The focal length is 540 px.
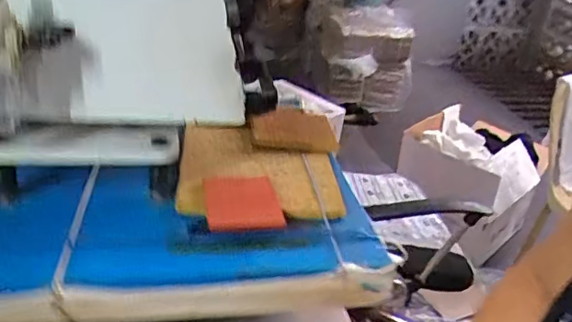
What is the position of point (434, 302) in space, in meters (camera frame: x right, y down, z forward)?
(0.575, 0.547, 2.083)

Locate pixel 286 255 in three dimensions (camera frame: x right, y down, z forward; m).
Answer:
(0.000, 0.092, 0.527)

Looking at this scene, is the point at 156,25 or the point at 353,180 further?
the point at 353,180

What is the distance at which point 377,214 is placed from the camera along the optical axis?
118.6 centimetres

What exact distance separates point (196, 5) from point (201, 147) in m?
0.174

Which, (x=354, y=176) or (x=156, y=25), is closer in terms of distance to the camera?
(x=156, y=25)

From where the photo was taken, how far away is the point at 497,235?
2.363 metres

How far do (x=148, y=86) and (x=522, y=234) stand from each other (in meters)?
2.254

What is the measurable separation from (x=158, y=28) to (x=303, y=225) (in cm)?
25.8

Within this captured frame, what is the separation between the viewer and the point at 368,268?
524 mm

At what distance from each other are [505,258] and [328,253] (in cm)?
213.0

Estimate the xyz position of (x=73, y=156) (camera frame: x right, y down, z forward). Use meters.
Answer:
(-0.205, -0.004, 0.519)

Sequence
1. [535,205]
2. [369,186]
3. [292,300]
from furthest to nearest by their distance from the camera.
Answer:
[535,205] > [369,186] > [292,300]

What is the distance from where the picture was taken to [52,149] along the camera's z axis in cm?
51.0

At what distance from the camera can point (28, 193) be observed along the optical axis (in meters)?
0.547

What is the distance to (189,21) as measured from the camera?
1.953 feet

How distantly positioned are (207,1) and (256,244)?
0.256 meters

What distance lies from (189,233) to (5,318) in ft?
0.578

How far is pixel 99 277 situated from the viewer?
47.2cm

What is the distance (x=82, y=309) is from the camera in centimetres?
47.7

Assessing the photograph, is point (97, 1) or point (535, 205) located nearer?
point (97, 1)

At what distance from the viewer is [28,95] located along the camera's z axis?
0.476 m

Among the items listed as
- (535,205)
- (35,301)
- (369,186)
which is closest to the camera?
(35,301)
